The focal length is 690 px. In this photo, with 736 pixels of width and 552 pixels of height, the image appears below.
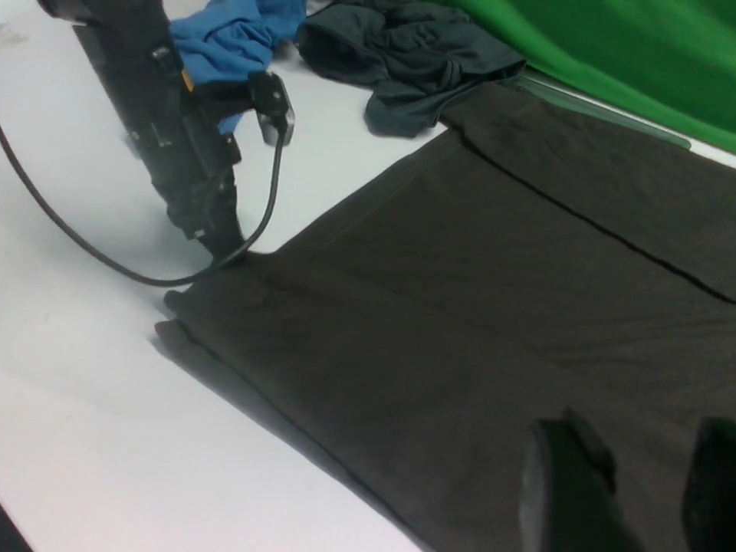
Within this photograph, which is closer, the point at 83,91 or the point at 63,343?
the point at 63,343

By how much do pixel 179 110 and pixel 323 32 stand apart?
0.366 m

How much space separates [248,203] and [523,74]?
37.0 centimetres

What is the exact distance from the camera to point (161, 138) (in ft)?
1.651

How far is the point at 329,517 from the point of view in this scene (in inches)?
17.46

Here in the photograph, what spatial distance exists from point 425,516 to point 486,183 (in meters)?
0.352

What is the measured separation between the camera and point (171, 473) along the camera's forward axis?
473 mm

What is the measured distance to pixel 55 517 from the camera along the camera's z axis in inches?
17.92

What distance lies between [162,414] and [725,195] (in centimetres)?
53.0

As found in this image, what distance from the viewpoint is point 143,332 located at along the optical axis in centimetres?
56.7

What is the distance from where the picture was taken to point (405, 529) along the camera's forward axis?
0.434 m

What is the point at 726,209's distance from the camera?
0.632 metres

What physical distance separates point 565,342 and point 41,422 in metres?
0.394

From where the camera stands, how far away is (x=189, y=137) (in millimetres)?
513

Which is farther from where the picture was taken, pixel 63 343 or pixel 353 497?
pixel 63 343

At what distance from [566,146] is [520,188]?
0.087m

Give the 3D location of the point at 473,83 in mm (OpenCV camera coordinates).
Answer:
(118, -216, 785)

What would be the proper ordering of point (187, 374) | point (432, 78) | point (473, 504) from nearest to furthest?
1. point (473, 504)
2. point (187, 374)
3. point (432, 78)

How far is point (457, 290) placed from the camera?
22.83 inches

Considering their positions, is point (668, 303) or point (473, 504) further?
point (668, 303)

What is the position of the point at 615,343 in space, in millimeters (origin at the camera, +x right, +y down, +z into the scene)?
(188, 52, 528)

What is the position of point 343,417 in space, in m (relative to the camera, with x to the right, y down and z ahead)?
(-0.017, 0.102, 0.497)

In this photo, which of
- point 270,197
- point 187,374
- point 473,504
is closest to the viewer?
point 473,504
